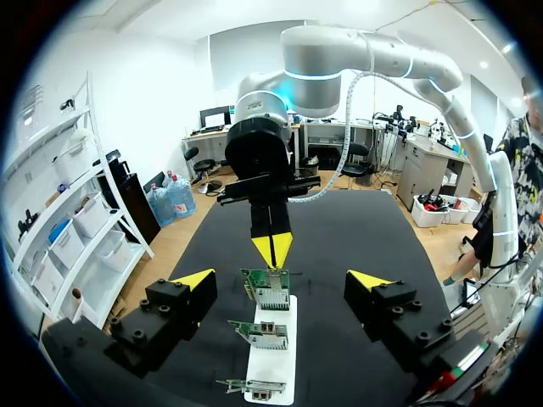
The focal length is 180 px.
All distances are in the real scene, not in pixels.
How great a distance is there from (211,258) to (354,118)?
2.869 metres

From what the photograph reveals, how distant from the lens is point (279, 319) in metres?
0.288

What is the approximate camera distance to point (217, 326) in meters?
0.278

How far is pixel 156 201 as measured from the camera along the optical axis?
159.9cm

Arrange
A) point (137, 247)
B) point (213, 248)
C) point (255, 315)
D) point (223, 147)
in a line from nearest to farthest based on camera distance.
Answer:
1. point (255, 315)
2. point (213, 248)
3. point (137, 247)
4. point (223, 147)

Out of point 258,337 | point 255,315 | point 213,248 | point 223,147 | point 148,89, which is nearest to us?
point 258,337

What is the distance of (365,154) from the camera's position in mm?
1804

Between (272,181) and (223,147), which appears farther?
(223,147)

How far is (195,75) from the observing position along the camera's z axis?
7.346ft

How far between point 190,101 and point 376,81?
10.049 ft

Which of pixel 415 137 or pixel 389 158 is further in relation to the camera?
pixel 389 158

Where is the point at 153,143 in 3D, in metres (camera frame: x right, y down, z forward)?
(-1.632, -0.827, 1.787)

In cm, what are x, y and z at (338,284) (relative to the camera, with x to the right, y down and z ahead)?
(12.7, 16.6, 34.4)

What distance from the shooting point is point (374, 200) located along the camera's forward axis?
58.3cm

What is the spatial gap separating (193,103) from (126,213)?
2.290m

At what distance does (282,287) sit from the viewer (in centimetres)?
24.0

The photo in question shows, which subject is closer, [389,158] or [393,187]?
[393,187]

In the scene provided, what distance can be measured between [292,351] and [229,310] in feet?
0.495

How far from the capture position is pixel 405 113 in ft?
7.078

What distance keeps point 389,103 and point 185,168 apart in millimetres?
3495

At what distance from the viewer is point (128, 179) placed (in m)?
1.224

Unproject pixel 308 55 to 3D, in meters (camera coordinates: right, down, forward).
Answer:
(0.039, -0.206, 0.174)

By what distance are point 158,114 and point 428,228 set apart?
3.538 metres
